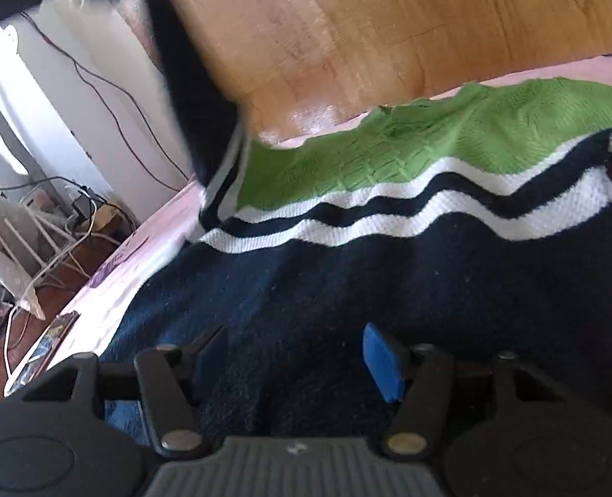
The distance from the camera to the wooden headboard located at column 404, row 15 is 359 mm.
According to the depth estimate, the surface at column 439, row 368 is 82 mm from the camera.
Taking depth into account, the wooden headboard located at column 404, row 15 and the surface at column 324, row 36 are 116 mm apart.
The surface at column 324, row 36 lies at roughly 435 mm from the camera.
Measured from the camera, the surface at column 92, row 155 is 604 mm away.
